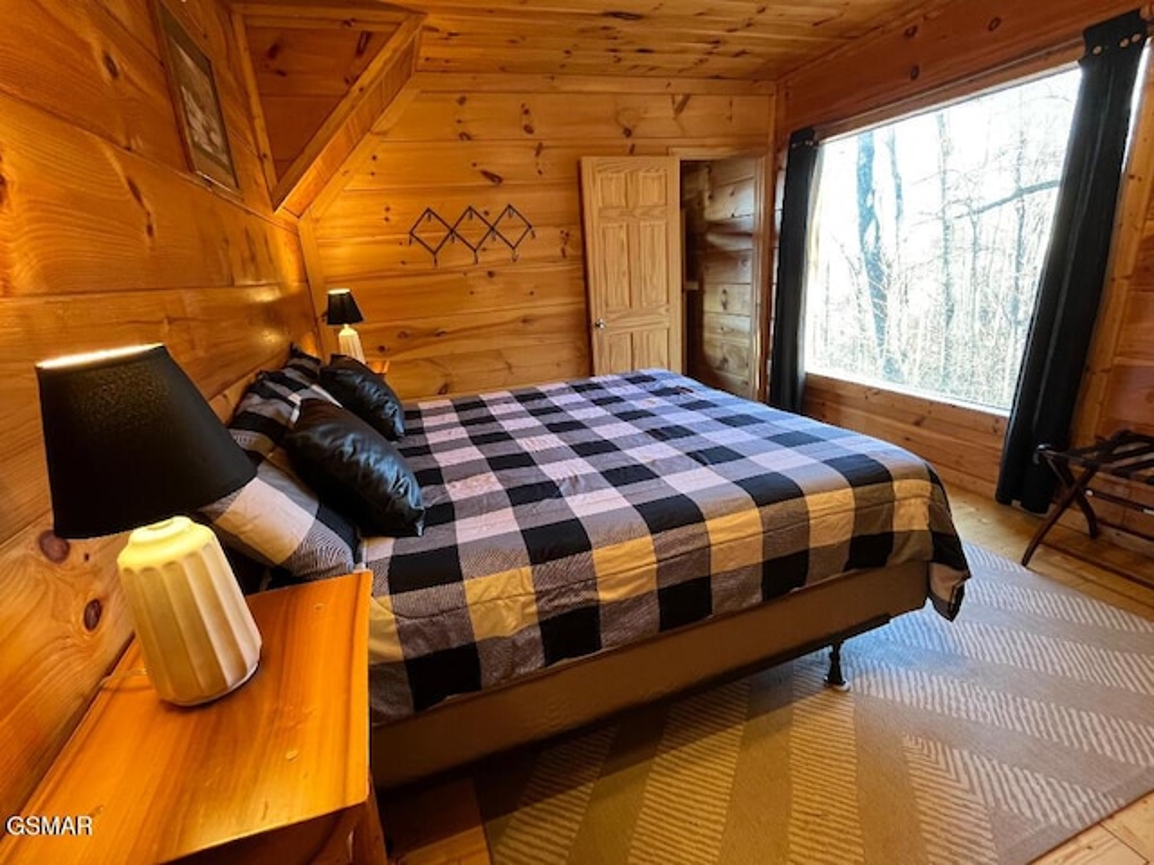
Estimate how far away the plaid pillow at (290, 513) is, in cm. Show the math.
Edge pixels: (240, 488), (344, 574)
True size ≈ 28.3 cm
Apparent size = √((344 - 240)² + (574 - 488)²) = 135 px
Focal length ≈ 530 px
Depth = focal length · true size / apparent size = 530 · 28.3 / 135 = 111.1 cm
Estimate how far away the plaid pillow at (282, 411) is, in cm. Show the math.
Edge pixels: (241, 448), (317, 383)
True size ≈ 28.1 cm
Apparent size = √((317 - 241)² + (448 - 383)²) = 100 px
Depth = focal length · true size / apparent size = 530 · 28.1 / 100 = 148.9 cm
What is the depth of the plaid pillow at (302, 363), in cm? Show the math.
Edge pixels: (288, 354), (320, 372)
True size ≈ 15.7 cm
Apparent size = √((320 - 288)² + (372 - 354)²) = 37 px
Depth = focal length · true size / apparent size = 530 · 15.7 / 37 = 224.9 cm
